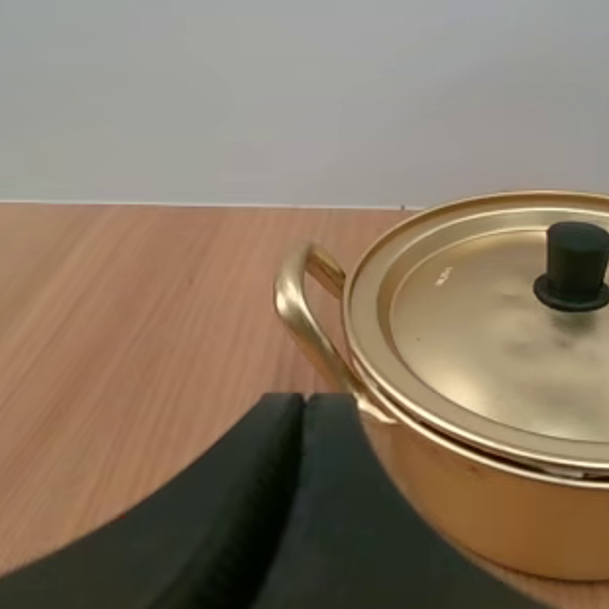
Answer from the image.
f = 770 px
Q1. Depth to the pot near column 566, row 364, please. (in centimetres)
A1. Depth: 24.8 centimetres.

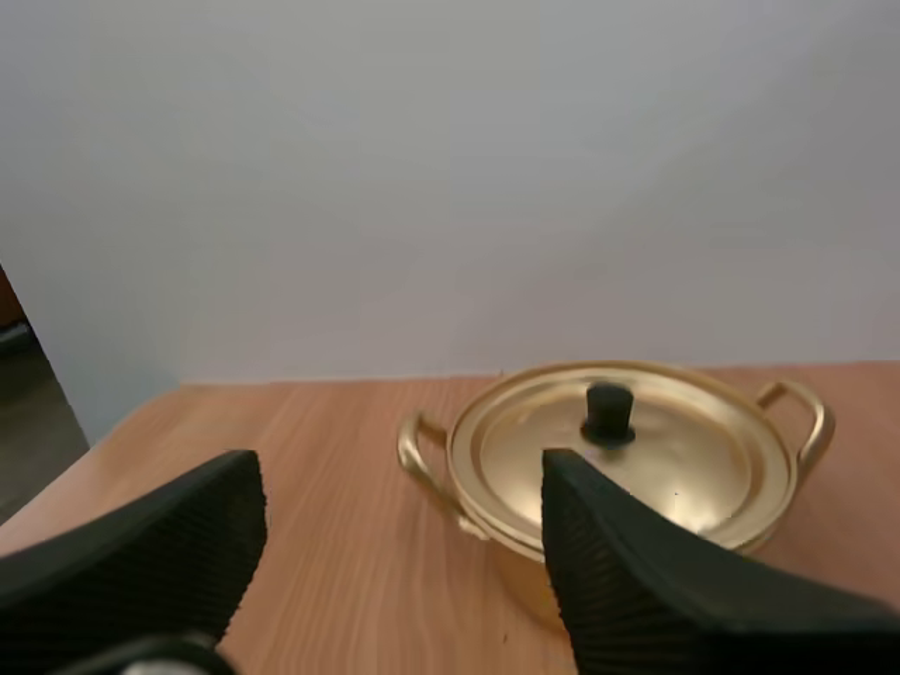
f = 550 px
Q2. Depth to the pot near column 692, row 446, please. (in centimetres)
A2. Depth: 26.3 centimetres.

